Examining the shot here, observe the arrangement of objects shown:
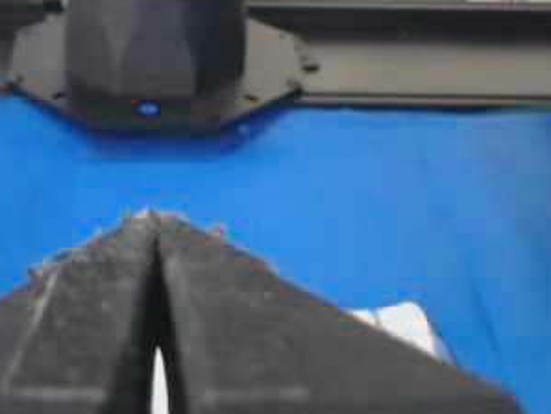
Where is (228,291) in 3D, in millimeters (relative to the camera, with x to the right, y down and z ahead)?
(-5, 8, 117)

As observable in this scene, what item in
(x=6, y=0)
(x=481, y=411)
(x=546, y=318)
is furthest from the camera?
(x=6, y=0)

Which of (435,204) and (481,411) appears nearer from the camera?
(481,411)

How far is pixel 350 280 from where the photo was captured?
0.65 m

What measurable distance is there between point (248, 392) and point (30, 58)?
753 mm

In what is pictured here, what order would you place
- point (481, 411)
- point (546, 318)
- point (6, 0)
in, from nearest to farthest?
1. point (481, 411)
2. point (546, 318)
3. point (6, 0)

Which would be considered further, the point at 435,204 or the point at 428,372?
the point at 435,204

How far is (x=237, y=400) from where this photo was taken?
0.295 ft

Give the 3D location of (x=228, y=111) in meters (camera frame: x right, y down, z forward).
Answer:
(-0.030, -0.061, 0.766)

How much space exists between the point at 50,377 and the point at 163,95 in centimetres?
68.7

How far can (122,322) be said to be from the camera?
0.11m

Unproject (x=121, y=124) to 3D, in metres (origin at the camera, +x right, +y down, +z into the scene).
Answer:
(-0.096, -0.052, 0.747)

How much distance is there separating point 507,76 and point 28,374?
817 mm

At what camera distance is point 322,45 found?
909 mm

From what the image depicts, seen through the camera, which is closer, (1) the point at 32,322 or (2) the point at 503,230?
(1) the point at 32,322

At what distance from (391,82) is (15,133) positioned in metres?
0.27

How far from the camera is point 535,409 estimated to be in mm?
572

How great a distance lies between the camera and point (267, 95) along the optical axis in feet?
2.59

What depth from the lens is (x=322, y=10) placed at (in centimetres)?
93.4

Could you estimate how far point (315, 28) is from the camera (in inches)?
36.76

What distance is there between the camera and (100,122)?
747 millimetres

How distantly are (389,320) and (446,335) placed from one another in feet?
0.10
